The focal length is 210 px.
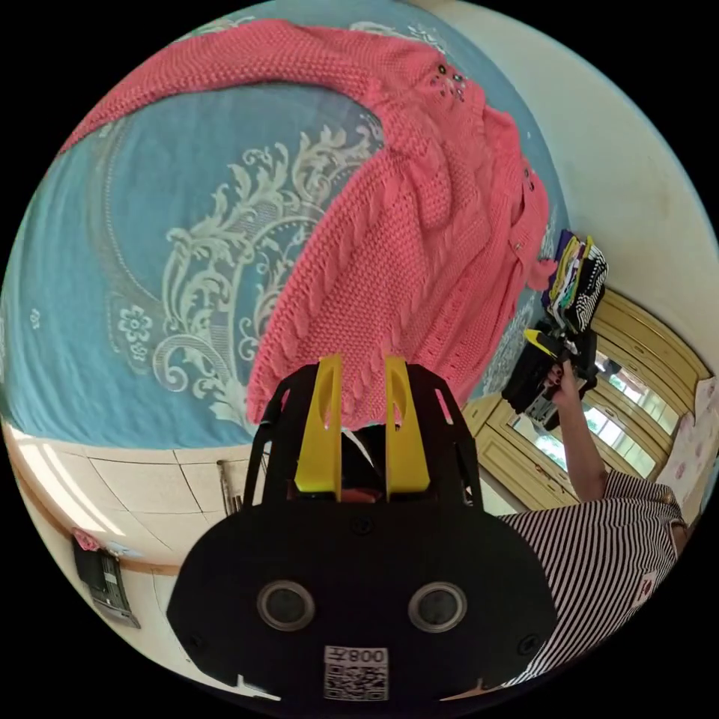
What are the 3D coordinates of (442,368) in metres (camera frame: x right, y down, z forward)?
(0.160, 0.003, 0.403)

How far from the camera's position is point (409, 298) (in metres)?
0.267

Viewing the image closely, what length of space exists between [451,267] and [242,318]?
0.294m

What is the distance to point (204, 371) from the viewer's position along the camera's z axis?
188mm

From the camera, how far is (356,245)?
203 millimetres

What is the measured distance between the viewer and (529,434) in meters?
1.377

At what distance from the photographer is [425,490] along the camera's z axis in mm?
61

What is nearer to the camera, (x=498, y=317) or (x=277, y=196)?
(x=277, y=196)

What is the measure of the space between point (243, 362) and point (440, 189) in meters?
0.294

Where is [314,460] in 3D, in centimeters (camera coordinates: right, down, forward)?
(-1.7, 3.3, 6.8)

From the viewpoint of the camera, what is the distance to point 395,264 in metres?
0.239

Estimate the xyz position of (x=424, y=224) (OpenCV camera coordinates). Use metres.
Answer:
(0.075, -0.172, 0.215)

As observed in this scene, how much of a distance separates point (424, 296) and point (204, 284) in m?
0.263

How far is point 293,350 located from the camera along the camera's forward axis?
0.717 ft

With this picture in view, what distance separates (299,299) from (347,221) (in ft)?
0.307

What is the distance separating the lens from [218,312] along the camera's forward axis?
0.565 feet

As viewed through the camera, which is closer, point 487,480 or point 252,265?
point 252,265

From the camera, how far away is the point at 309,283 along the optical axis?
7.59 inches

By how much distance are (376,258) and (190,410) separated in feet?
0.923

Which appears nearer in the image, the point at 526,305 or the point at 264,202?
the point at 264,202

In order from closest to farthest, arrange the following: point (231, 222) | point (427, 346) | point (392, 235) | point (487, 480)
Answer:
point (231, 222) → point (392, 235) → point (427, 346) → point (487, 480)

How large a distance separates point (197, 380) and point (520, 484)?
2.203 m

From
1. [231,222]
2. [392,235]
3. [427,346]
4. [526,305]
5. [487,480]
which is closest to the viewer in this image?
[231,222]
